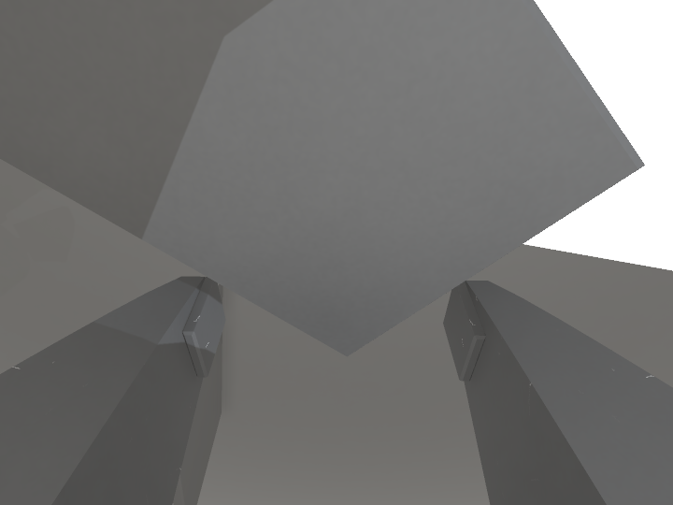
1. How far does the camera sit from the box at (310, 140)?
approximately 0.04 meters
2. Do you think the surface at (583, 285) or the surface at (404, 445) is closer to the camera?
the surface at (583, 285)
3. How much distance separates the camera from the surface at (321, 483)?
approximately 1.96 meters
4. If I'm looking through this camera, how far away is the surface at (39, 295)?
approximately 1.13 meters
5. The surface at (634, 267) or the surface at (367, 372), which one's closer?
the surface at (634, 267)
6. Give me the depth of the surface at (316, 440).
approximately 1.67 meters
